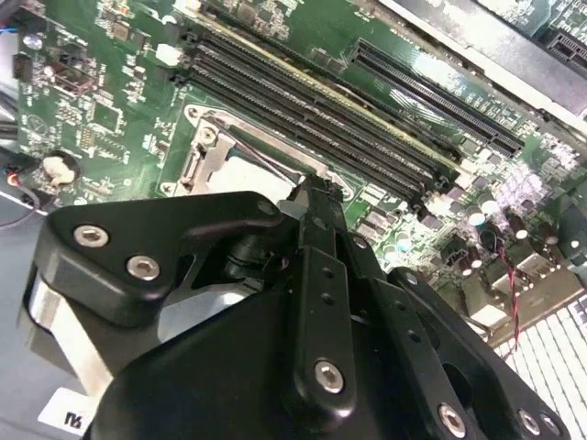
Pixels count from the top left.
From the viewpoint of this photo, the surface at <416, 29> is 9.5 centimeters away.
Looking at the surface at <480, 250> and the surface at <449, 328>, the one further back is the surface at <480, 250>.
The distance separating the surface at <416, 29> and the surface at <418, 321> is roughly 7.5 centimeters.
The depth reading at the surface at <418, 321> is 9.0 centimeters.
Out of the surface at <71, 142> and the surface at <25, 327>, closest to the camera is the surface at <25, 327>.
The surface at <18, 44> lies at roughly 18.6 centimeters from the camera.
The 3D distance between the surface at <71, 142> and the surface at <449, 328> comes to 22.7 centimeters.
